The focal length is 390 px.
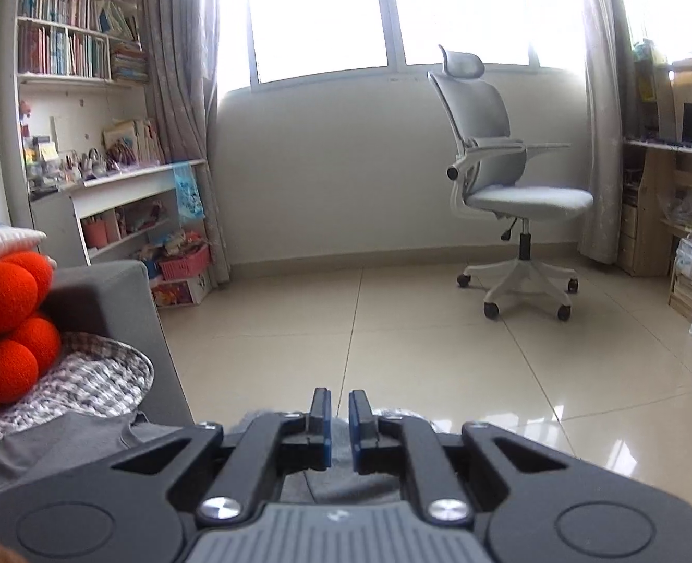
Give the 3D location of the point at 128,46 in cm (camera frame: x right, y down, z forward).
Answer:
(-112.7, -126.4, 152.6)

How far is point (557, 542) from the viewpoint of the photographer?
4.2cm

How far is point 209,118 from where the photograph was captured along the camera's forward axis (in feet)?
6.175

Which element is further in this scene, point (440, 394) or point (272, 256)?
point (272, 256)

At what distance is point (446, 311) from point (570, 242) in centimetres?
102.1

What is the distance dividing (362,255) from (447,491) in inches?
81.53

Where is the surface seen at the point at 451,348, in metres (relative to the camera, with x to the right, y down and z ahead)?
(0.359, 0.223, 1.263)

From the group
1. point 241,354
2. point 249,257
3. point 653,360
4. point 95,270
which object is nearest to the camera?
point 95,270

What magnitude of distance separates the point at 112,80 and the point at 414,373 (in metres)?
1.921

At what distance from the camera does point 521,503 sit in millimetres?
53

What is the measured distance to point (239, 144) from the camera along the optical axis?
77.85 inches

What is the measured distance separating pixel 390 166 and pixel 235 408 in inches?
56.12

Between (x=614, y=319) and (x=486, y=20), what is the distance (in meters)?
1.640

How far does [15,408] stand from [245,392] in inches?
29.70

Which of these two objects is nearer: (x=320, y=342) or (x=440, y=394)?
(x=440, y=394)

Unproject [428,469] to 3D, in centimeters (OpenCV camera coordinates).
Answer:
(1.7, 3.7, 6.9)

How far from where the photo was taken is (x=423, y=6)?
1676mm

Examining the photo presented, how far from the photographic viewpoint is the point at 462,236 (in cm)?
203.6

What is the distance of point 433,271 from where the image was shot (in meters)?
1.990

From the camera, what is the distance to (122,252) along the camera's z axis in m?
1.696

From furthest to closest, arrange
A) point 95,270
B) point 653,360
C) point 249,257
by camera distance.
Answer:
point 249,257 > point 653,360 > point 95,270

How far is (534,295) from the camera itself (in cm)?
155.7
